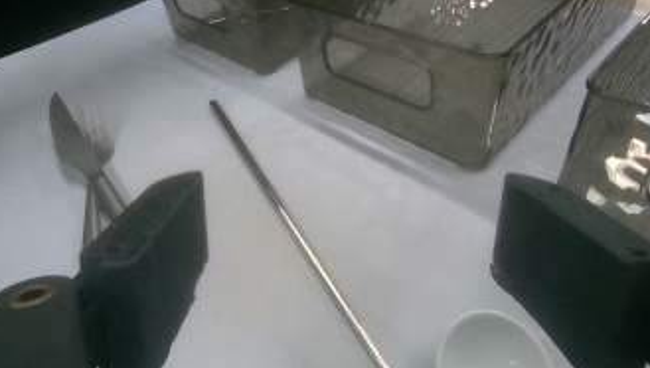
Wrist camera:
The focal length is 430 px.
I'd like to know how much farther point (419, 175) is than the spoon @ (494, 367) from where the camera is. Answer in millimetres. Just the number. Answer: 92
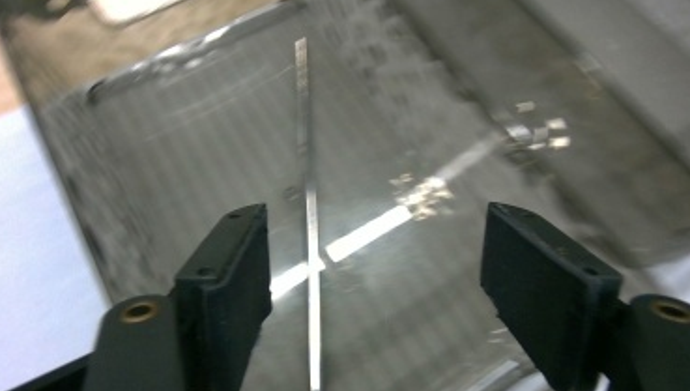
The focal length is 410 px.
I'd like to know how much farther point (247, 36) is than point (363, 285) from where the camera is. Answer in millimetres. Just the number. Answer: 61
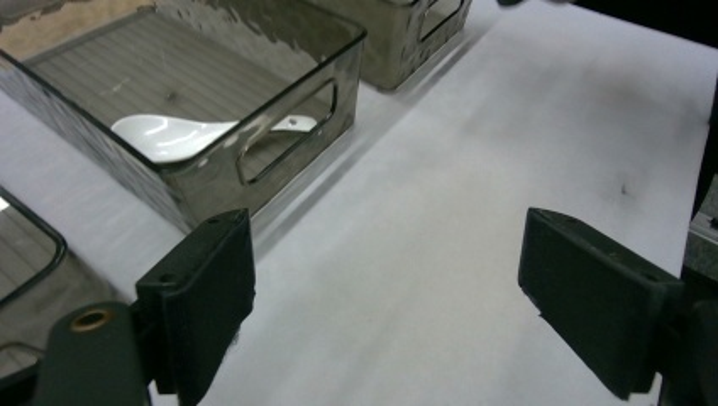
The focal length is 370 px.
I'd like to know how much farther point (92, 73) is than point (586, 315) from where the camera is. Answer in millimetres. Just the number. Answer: 219
